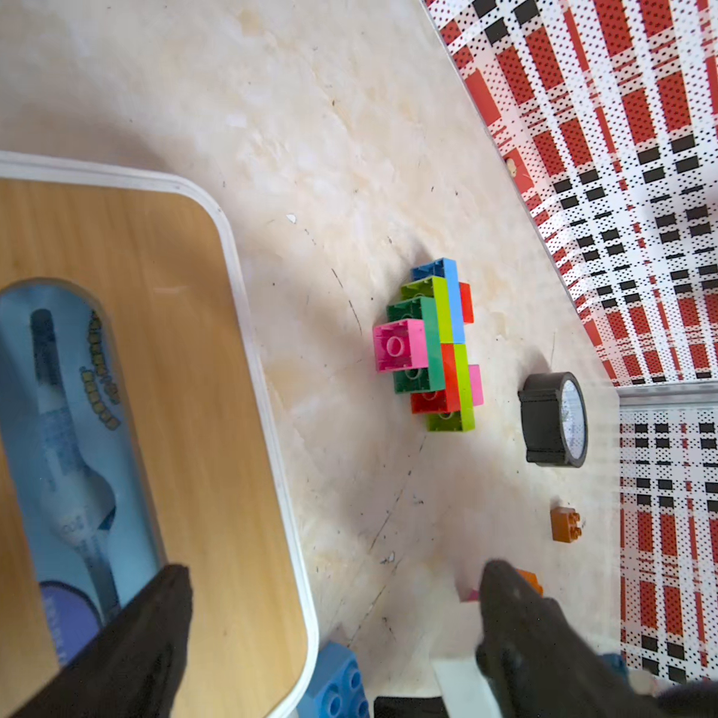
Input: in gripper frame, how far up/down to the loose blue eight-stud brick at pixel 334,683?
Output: 15.1 centimetres down
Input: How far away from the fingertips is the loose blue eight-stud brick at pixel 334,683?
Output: roughly 16.0 centimetres
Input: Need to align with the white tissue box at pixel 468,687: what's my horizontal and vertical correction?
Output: 4.8 centimetres right; 7.5 centimetres down
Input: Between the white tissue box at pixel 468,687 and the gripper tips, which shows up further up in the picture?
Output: the gripper tips
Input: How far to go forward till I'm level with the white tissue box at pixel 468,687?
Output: roughly 1.5 centimetres
